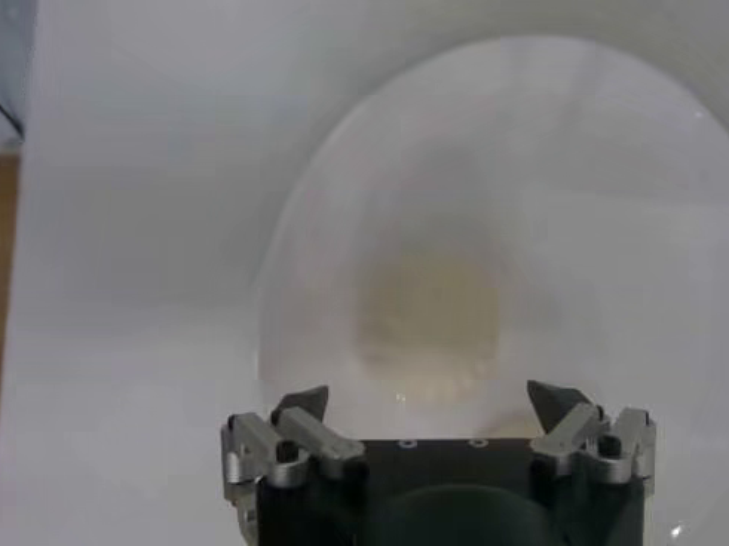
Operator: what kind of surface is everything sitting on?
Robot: a plain white surface
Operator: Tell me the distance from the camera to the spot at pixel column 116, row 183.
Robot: 24.9 centimetres, roughly.
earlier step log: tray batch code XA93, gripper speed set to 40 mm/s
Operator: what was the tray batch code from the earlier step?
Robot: XA93
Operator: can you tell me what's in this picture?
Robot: a robot gripper is hovering over a round white plate with a blurry, pale yellowish round item on it and part of another one peeking out from behind the gripper.
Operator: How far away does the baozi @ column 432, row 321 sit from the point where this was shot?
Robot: It's 27.0 centimetres away.
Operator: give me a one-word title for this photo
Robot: gripper
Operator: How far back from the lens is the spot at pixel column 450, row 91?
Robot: Looks like 24.7 centimetres.
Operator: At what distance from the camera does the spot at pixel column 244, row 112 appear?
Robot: Somewhere near 25.3 centimetres.
